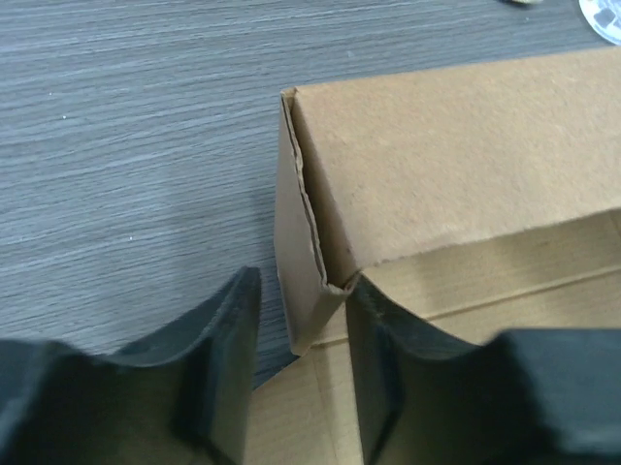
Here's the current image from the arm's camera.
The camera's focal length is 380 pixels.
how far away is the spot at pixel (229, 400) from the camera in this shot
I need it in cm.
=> Around 9 centimeters.
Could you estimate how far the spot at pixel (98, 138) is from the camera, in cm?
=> Around 17 centimeters.
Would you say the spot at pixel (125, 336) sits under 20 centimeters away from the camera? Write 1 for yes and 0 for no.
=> 1
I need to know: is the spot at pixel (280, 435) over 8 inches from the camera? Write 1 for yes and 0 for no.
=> 0
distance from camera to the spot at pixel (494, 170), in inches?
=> Around 3 inches.
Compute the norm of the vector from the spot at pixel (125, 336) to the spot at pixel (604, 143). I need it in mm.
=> Around 172 millimeters.
